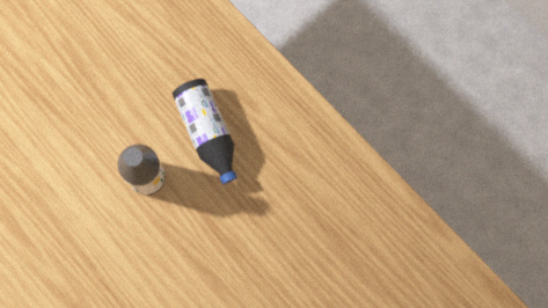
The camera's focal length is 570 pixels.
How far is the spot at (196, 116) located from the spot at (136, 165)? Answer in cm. 18.5
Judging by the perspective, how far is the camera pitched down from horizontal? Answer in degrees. 76
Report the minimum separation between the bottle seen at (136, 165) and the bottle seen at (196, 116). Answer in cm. 6.8
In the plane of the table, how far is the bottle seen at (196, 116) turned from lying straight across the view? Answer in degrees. 66
